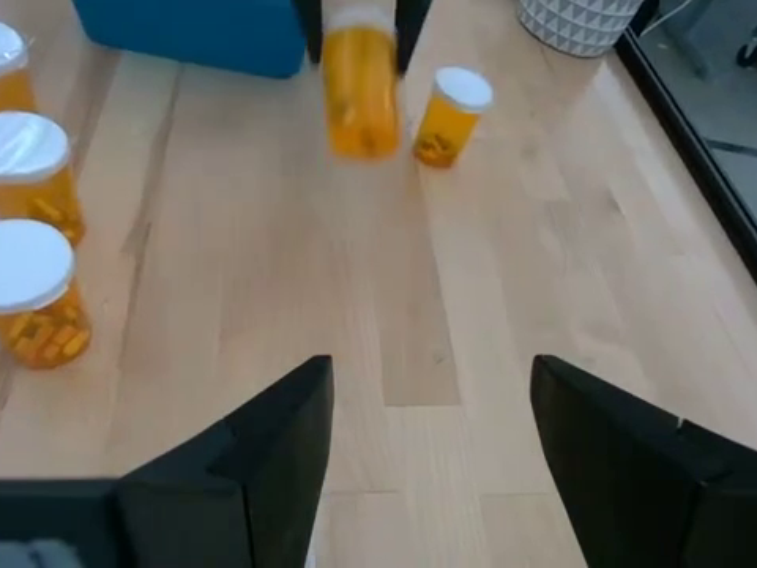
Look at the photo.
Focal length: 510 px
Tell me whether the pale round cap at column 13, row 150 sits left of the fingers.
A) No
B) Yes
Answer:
B) Yes
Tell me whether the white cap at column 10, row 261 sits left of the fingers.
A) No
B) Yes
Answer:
B) Yes
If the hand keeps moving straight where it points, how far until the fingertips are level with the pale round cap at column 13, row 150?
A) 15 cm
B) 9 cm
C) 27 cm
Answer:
A) 15 cm
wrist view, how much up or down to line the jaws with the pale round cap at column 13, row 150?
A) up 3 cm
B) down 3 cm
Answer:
A) up 3 cm
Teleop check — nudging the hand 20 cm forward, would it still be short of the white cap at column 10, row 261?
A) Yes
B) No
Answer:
B) No
